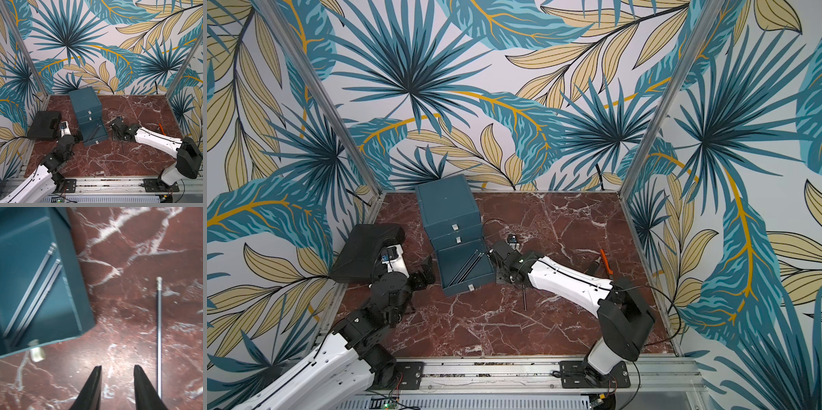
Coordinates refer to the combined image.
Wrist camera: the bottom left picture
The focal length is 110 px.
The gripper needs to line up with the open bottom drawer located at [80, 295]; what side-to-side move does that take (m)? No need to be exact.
0.05m left
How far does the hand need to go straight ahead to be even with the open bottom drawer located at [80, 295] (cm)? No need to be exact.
9cm
